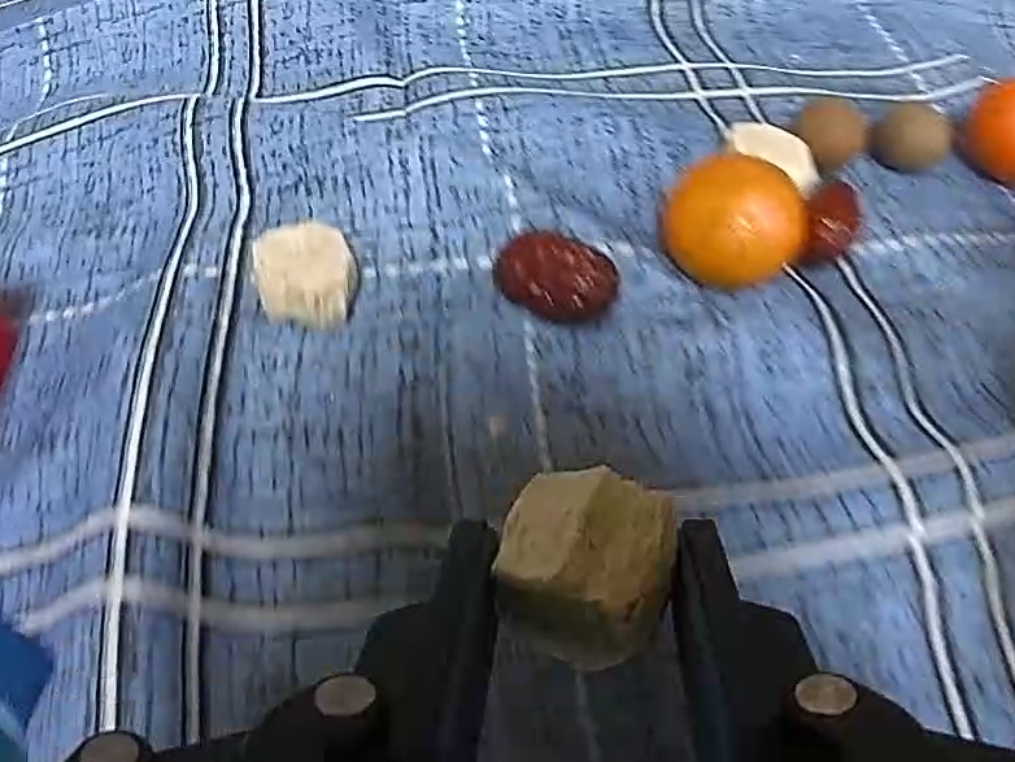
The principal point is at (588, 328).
Q1. From the gripper camera's point of view, where exactly is the dark red date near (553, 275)? Please answer with x, y, z in inches using the axes x right, y down, z forward.
A1. (-0.3, -0.5, 6.5)

